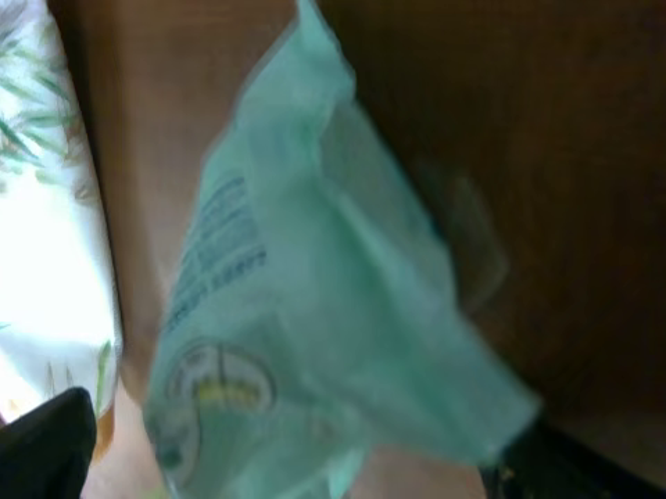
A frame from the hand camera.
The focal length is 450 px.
| the green plastic sachet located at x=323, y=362 relative offset (hand frame) | 0.007 m right, 0.019 m up and 0.007 m back |
| the packet located at x=36, y=265 left-right offset from the fingertips | 0.100 m left |
| gripper advance to level with the packet located at x=36, y=265 | 0.088 m |
